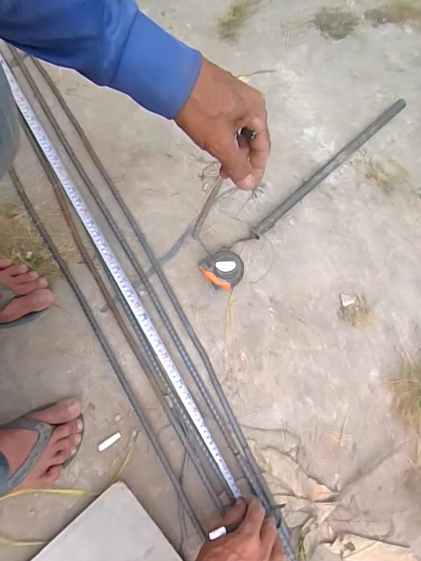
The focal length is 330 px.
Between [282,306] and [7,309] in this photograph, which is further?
[282,306]

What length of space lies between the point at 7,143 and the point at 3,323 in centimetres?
35.1

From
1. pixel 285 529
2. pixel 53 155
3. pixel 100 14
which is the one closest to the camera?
pixel 100 14

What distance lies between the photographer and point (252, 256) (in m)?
0.613

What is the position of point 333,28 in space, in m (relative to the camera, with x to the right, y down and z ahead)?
(0.256, -0.524, 0.689)

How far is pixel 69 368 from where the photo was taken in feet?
1.791

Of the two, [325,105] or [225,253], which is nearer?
[225,253]

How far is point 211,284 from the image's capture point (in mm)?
596

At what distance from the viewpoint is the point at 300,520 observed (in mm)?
504

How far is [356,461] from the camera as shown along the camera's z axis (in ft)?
1.723

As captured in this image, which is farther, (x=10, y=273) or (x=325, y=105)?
(x=325, y=105)

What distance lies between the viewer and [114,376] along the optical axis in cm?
55.0

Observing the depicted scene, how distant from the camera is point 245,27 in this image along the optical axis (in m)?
0.687

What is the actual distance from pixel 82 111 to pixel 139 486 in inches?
27.42

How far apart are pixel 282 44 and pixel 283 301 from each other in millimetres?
524

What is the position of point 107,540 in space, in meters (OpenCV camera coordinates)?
(-0.150, 0.380, 0.484)

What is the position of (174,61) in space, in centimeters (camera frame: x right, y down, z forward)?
(-2.8, -16.7, 25.2)

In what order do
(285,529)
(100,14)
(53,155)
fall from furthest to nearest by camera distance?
(53,155), (285,529), (100,14)

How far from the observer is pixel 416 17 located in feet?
2.233

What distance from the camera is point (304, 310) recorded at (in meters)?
0.587

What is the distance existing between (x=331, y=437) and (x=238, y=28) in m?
0.805

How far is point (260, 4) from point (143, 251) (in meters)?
0.574

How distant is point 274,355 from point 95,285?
33.5cm
